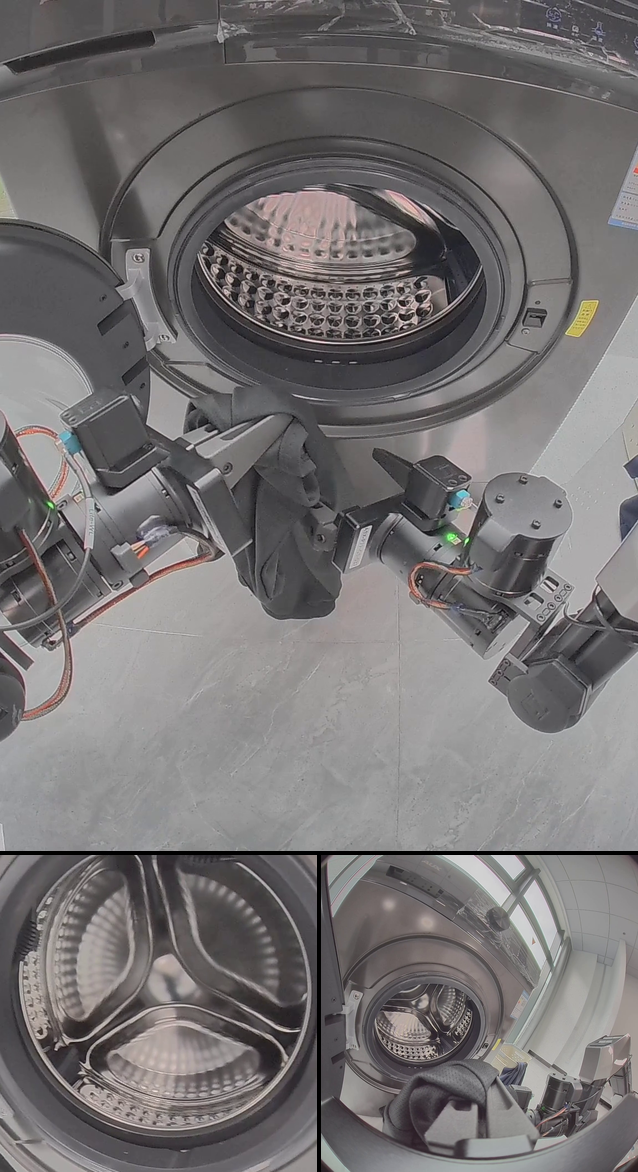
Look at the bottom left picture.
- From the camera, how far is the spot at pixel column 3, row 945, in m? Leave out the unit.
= 0.225
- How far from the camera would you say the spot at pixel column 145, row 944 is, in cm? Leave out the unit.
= 46.9
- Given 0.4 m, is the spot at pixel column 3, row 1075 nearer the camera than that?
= yes
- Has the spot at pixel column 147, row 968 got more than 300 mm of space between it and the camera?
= yes
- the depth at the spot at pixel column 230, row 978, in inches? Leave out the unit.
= 18.3
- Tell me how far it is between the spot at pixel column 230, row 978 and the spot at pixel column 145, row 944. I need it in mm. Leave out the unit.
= 152
